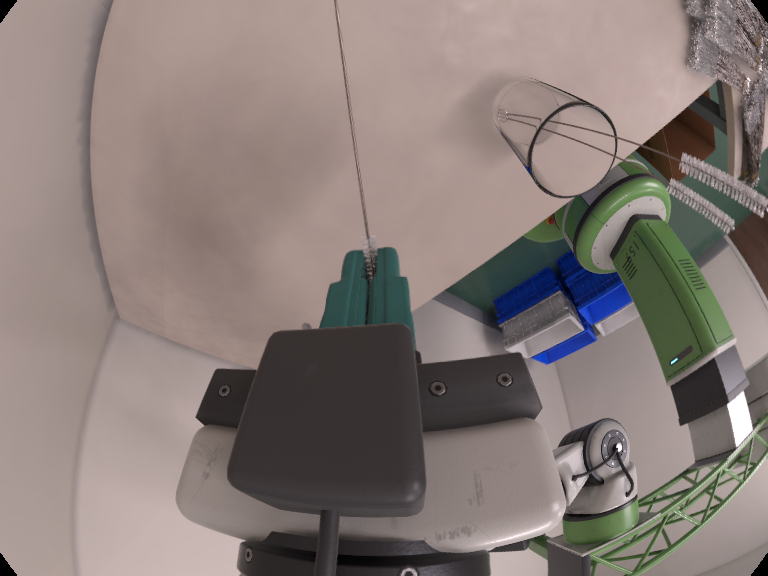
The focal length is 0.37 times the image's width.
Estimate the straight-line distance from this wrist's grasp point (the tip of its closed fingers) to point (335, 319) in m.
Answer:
0.058

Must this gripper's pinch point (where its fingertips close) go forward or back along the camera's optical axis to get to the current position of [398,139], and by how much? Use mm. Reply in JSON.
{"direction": "forward", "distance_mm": 80}

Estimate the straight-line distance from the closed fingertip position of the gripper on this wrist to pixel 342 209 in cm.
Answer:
16.8

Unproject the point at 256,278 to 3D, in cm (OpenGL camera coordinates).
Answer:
(-19.1, 1.4, -39.1)

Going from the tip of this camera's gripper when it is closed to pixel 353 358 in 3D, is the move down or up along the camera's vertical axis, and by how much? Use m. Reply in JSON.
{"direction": "down", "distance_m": 0.023}

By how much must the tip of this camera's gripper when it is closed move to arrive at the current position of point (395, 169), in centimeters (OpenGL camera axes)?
(1.7, 10.8, -10.6)

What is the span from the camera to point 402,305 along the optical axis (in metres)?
0.109

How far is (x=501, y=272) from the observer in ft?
4.970

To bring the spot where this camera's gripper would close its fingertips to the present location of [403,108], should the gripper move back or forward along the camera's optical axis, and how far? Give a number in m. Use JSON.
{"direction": "forward", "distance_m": 0.055}

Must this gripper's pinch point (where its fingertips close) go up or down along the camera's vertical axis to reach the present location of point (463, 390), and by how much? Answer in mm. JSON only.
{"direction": "down", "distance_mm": 36}

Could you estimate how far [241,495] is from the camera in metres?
0.045

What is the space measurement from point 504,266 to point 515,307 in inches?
11.11

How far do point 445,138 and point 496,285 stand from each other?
59.68 inches

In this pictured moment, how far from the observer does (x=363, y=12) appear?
14.1 cm

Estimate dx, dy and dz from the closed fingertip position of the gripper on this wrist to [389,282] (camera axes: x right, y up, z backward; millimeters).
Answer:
(8, -8, 37)

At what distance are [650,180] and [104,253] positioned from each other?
1.235 m

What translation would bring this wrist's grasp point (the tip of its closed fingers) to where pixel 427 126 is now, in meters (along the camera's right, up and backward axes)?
(0.046, 0.138, -0.069)

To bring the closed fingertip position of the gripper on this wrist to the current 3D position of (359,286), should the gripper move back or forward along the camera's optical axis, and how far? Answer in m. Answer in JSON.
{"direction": "back", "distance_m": 0.035}

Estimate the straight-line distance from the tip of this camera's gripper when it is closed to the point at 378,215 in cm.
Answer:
16.9

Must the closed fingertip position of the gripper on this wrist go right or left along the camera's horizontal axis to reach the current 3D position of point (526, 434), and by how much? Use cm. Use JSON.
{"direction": "right", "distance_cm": 3.8}
